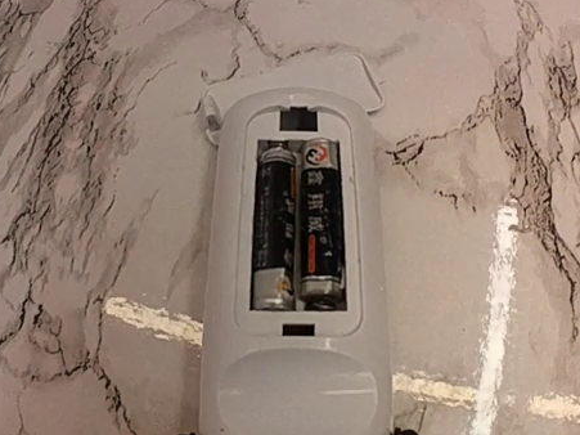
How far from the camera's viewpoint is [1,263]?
13.1 centimetres

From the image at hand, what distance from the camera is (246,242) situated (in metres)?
0.10

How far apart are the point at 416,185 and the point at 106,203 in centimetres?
10.1

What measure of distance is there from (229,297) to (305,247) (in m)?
0.02

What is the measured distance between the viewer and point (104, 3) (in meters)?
0.18

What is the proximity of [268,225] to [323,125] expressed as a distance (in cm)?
3.3

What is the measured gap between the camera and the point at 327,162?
4.28 inches

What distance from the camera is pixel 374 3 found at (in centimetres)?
16.3

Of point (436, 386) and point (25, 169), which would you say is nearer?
point (436, 386)

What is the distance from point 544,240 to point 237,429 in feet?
0.35

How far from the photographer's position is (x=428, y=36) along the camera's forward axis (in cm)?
15.4

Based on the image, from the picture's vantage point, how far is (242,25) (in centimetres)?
16.2

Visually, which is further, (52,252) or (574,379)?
(52,252)

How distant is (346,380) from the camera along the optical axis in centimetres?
8.4

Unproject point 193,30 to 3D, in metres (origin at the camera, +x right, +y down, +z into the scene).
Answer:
(-0.039, -0.076, 0.163)

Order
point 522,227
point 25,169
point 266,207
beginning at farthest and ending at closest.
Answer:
1. point 25,169
2. point 522,227
3. point 266,207

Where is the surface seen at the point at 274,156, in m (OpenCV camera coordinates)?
(-0.004, -0.015, 0.109)

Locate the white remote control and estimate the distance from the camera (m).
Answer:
(295, 394), 0.083 m
